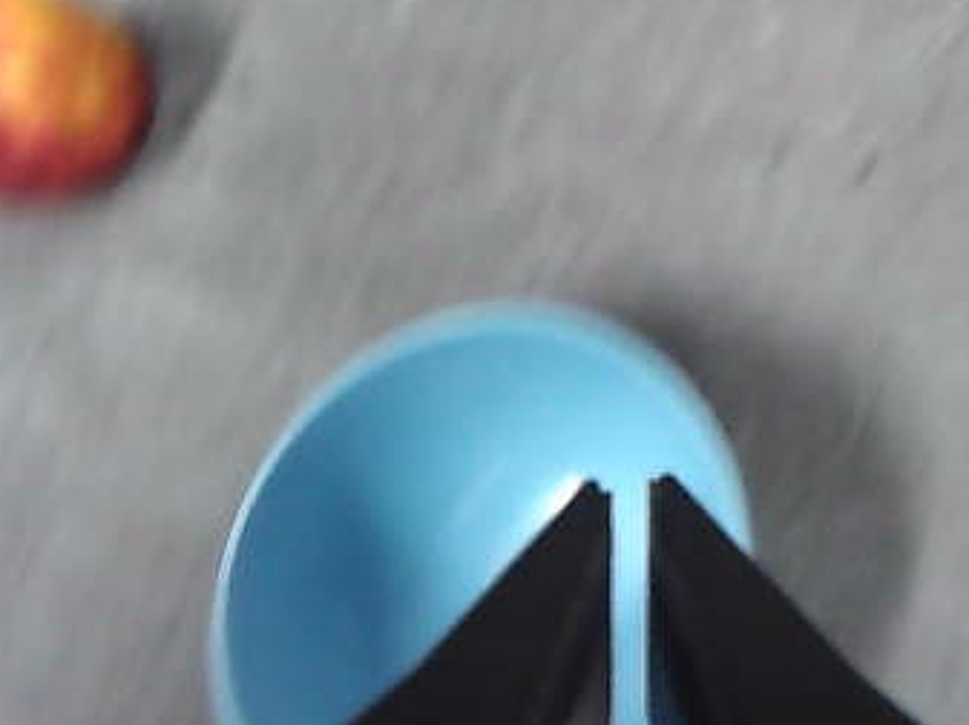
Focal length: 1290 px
Is the pixel column number of the apple lower than that of the image's centre column?
Yes

If the gripper pushed the apple sideways away from itself, which way would the apple slide, left or right, from the camera's view?
Left

